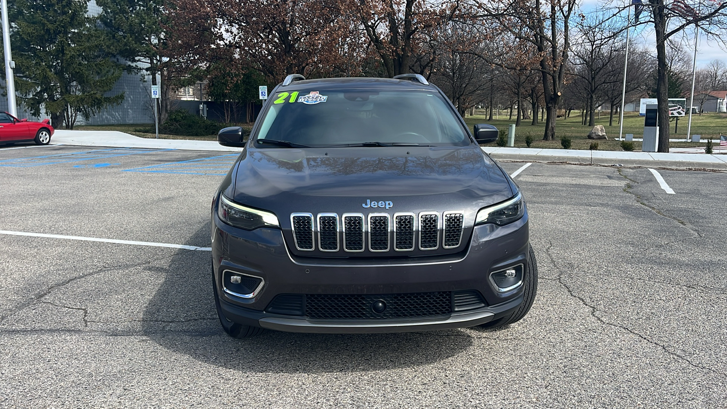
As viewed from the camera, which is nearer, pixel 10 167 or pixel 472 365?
pixel 472 365

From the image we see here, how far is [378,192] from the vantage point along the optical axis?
3256mm

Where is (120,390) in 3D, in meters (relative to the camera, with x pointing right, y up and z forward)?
(-1.29, -0.99, 3.12)

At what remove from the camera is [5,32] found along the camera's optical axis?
78.6 feet

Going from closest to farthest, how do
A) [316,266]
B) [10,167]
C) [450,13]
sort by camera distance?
[316,266], [10,167], [450,13]

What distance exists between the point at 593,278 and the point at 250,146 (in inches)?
124

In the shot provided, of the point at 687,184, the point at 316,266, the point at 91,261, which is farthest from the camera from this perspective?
the point at 687,184

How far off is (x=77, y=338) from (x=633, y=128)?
5890 centimetres

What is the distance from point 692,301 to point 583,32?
713 inches

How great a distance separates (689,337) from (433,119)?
7.95 feet

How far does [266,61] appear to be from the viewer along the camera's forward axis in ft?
101

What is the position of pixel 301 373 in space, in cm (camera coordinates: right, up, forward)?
(-35, -96, 332)

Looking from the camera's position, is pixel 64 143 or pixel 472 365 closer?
pixel 472 365

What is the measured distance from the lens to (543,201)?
30.2 feet

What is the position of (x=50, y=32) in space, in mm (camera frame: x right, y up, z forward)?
(-20633, 11357, 38781)

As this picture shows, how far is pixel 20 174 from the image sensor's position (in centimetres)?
1273

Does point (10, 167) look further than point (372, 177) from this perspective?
Yes

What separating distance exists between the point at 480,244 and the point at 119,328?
2.51 m

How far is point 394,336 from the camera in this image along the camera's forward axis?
3.86 metres

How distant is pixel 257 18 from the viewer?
94.5ft

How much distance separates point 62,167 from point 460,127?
41.4 ft

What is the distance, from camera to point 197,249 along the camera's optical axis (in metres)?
6.05

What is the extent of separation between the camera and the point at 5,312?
432 centimetres
